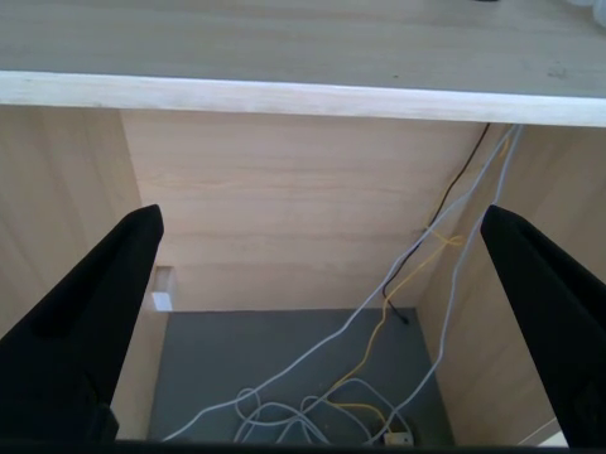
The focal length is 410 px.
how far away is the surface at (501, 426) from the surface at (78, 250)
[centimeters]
Around 88.5 centimeters, point to point.

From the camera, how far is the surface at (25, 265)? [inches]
I'd say 16.6 inches.

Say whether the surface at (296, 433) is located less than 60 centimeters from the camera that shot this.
no

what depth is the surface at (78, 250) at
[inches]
Maybe 21.5 inches.

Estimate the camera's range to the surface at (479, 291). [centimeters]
Around 92.9 centimeters.

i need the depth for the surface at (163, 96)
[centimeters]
Approximately 23.4 centimeters.

